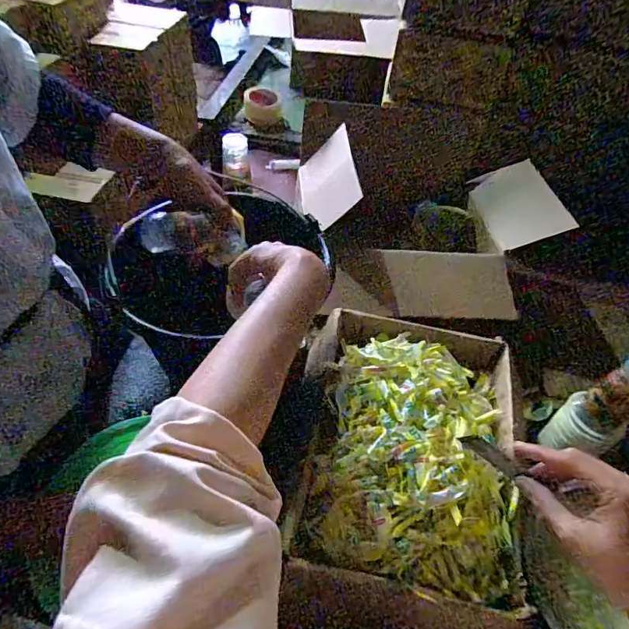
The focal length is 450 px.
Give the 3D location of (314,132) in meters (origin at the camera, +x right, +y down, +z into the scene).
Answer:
(-0.001, -0.359, 0.882)

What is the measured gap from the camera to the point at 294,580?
417mm

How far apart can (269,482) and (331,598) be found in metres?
0.255

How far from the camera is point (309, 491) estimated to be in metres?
0.475

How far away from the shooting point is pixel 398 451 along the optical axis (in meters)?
0.474

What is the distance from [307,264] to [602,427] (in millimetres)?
454

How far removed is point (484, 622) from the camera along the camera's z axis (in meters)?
0.427

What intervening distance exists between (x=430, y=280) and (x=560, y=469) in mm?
433

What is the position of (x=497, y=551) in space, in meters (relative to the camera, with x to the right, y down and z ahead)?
(0.189, 0.245, 0.465)

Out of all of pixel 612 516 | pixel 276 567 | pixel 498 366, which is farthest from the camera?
pixel 498 366

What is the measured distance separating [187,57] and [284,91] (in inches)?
36.17

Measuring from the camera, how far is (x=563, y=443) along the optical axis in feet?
2.038

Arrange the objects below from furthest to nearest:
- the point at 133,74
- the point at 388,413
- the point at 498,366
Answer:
the point at 133,74 → the point at 498,366 → the point at 388,413

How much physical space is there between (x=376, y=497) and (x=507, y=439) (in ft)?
0.628

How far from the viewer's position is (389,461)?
0.475 meters

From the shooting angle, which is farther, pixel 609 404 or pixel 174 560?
pixel 609 404

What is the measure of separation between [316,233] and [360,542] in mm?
376

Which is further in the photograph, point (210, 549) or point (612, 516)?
point (612, 516)

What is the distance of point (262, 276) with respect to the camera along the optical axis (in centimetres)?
40.9

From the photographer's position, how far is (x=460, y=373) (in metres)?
0.596

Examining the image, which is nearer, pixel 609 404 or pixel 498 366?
pixel 609 404

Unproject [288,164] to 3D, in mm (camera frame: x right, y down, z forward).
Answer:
(-64, -373, 1108)

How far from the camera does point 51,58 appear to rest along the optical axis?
56.36 inches
